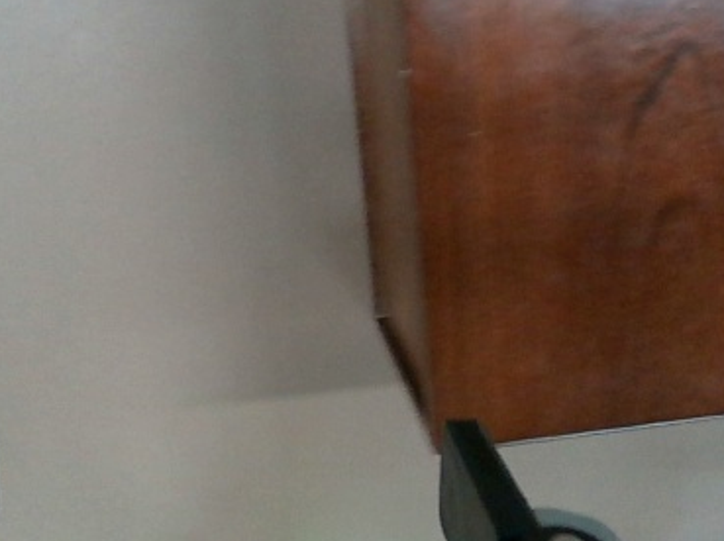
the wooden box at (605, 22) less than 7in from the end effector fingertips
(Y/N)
N
